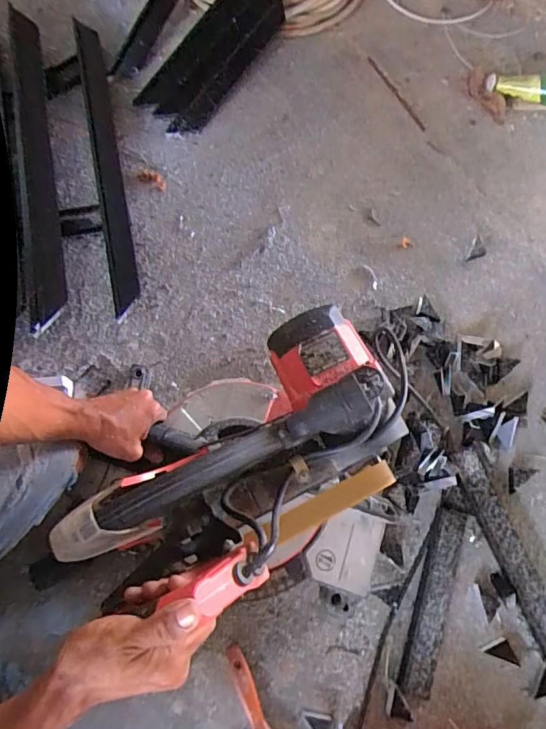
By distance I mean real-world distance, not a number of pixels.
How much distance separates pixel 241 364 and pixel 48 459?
1.116 ft

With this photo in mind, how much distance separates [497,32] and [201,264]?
2.689 feet

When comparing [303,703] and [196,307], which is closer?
[303,703]

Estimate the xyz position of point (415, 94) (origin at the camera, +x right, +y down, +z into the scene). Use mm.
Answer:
(288, -547, 971)

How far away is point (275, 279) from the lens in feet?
2.793

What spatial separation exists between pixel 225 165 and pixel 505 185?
0.539 m

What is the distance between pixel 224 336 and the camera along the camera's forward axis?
81.2 cm

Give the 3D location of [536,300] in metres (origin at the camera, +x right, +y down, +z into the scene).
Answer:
(0.475, -0.116, 0.864)

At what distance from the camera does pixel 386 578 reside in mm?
710

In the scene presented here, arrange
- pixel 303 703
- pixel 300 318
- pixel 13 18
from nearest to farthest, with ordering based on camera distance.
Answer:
pixel 300 318
pixel 303 703
pixel 13 18

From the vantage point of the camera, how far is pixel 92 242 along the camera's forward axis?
83.8cm

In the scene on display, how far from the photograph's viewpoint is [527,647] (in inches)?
27.30

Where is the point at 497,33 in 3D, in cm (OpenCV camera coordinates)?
(47.6, -70.1, 101.7)

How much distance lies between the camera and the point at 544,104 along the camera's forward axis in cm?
93.4

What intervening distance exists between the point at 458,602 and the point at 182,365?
1.823 feet

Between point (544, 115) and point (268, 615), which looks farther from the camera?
point (544, 115)

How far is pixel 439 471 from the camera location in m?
0.744

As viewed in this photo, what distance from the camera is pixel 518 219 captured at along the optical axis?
90.5cm

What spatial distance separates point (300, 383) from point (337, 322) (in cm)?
8.2

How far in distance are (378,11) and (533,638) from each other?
3.956 feet

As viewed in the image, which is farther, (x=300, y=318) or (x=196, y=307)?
(x=196, y=307)

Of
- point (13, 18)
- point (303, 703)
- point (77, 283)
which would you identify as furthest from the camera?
point (13, 18)

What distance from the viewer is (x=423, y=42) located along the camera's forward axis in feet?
3.337
